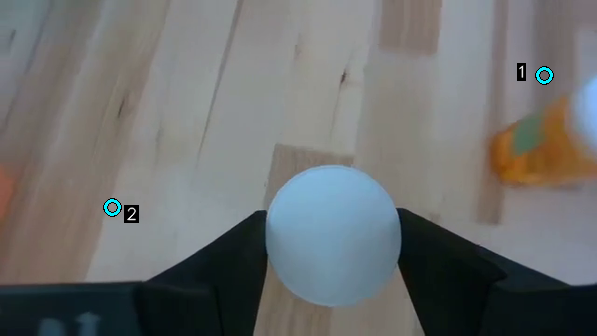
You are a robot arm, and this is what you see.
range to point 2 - 17 centimetres.
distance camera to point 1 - 19 centimetres.
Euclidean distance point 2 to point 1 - 27 centimetres.
